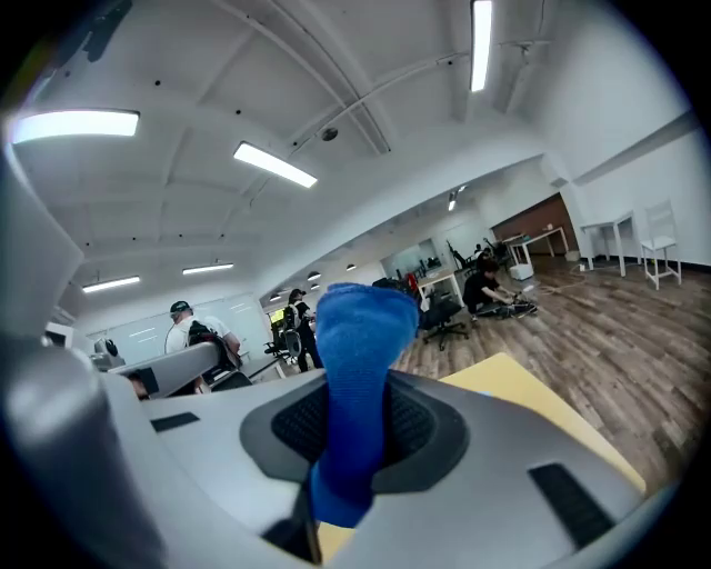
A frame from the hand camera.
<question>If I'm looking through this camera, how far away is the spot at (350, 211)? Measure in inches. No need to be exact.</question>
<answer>Maybe 127in.</answer>
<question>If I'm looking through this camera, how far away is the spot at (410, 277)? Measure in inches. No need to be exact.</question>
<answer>Maybe 140in.</answer>
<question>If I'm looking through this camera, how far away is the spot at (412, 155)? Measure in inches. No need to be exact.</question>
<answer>Maybe 102in.</answer>
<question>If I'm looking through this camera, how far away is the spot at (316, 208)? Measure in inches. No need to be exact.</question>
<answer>Maybe 139in.</answer>
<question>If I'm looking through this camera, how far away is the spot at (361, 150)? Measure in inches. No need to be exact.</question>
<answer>Maybe 106in.</answer>
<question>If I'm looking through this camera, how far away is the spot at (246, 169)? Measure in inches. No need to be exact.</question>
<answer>Maybe 86in.</answer>
